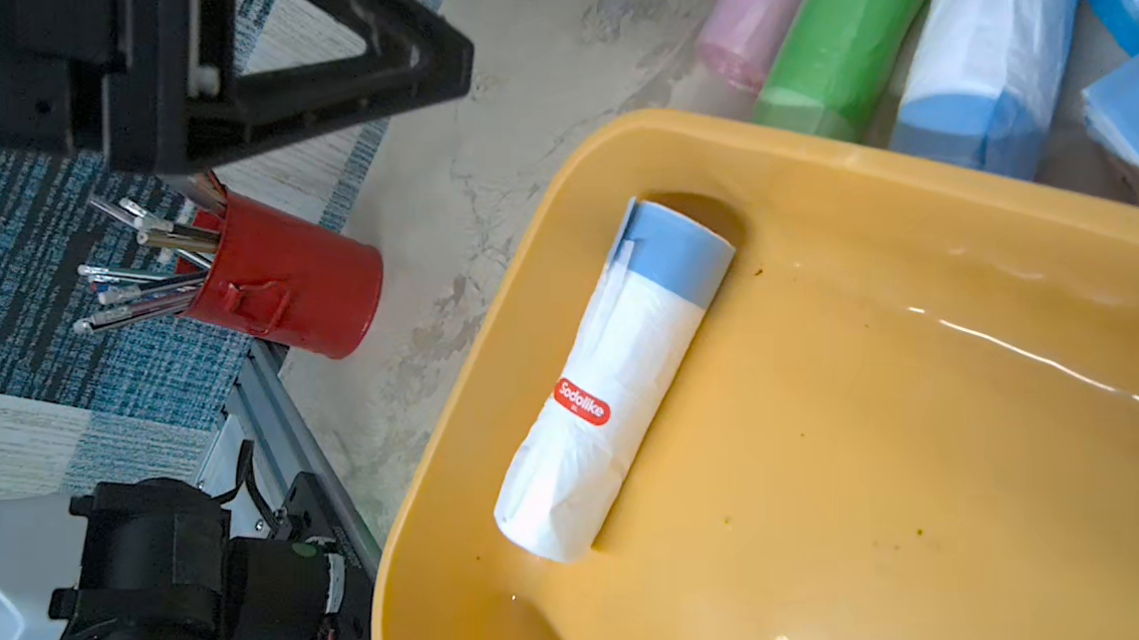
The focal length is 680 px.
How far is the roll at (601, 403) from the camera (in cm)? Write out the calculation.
Physical size ≈ 14.7 cm
Edges: (532, 554), (687, 217)
Size in pixels = √((687 - 532)² + (554 - 217)²) = 371 px
Depth = focal length · physical size / size in pixels = 680 · 14.7 / 371 = 26.9 cm
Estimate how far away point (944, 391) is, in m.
0.232
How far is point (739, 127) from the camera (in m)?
0.232
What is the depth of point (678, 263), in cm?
28.3
